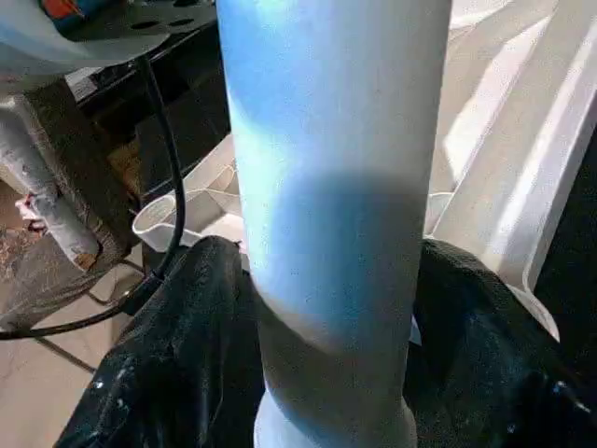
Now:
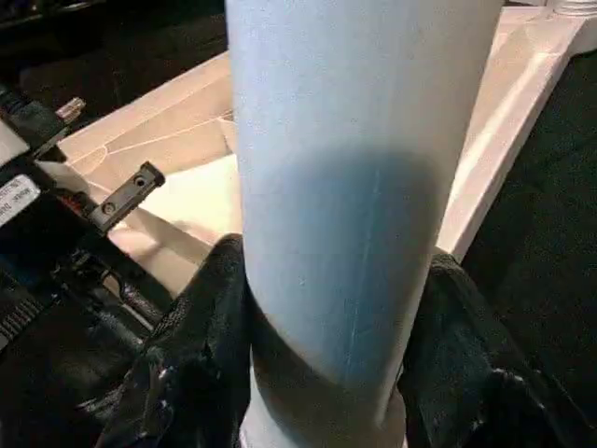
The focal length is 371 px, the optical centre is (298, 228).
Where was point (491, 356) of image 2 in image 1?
on the gripper
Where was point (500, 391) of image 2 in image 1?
on the gripper
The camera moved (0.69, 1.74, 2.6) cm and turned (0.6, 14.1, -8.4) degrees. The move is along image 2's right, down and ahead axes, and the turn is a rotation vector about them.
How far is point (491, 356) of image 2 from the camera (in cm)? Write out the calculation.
Match in image 1: it moves with the camera, so can't triangulate
Depth ≈ 5.7 cm
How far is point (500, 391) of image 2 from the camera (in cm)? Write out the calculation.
Match in image 1: it moves with the camera, so can't triangulate
Depth ≈ 5.5 cm
